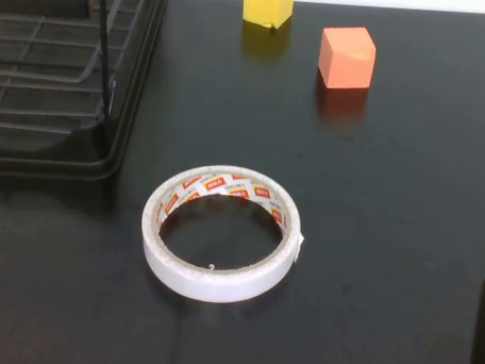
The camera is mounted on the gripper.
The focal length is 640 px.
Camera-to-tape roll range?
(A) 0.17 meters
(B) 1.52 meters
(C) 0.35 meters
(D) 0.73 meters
(C) 0.35 meters
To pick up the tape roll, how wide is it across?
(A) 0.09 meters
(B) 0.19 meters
(A) 0.09 meters
